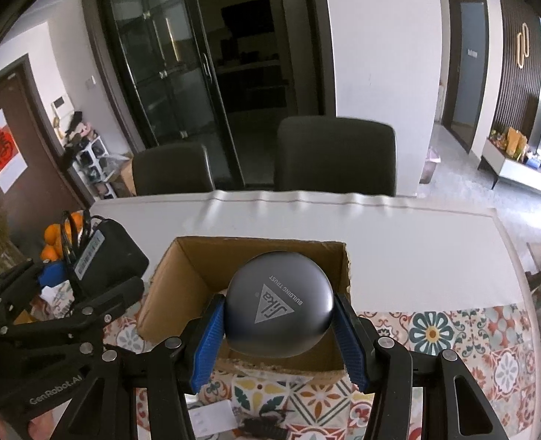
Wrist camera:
The photo places the grey round case at (279, 304) at a depth of 10 centimeters.
The photo places the white card at (210, 418) at a depth of 23 centimeters.
Looking at the surface at (149, 123) and the table at (406, 244), the one further back is the surface at (149, 123).
From where the picture was taken, the surface at (198, 99) is about 137 centimeters away.
